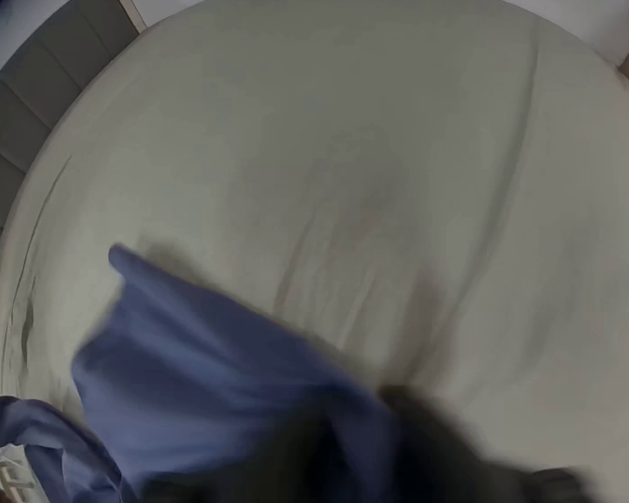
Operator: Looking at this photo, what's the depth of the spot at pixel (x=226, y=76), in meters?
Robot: Depth: 0.195 m.
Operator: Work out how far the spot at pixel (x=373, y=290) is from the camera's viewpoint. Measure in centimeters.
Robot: Close to 10.8 cm.
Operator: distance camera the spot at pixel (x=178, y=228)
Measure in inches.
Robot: The spot at pixel (x=178, y=228) sits about 5.6 in away.
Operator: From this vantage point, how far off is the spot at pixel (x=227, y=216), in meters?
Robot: Maybe 0.136 m.
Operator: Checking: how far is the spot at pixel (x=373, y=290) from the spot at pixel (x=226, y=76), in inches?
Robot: roughly 8.9 in
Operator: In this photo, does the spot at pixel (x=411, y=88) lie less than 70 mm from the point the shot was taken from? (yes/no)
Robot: No
